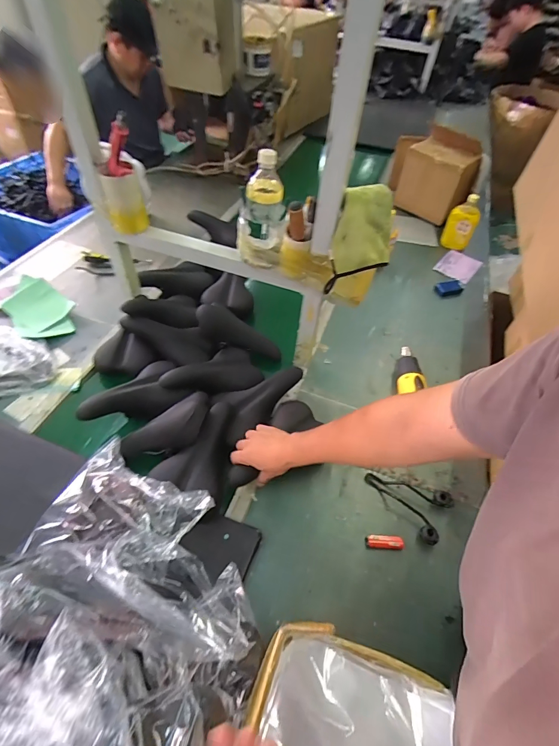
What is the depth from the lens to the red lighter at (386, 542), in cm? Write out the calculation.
Opposite edges: (365, 541), (404, 543)
Real size across the line of sight ≈ 8.0 cm
Size in the image = √((404 − 365)² + (543 − 541)²) = 39 px
Focal length ≈ 370 px
Depth = focal length × real size ÷ size in the image = 370 × 8.0 ÷ 39 = 75.9 cm
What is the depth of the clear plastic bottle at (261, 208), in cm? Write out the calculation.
Opposite edges: (264, 148), (258, 267)
Real size across the line of sight ≈ 24.4 cm
Size in the image = √((264 − 258)² + (267 − 148)²) = 119 px
Depth = focal length × real size ÷ size in the image = 370 × 24.4 ÷ 119 = 75.9 cm
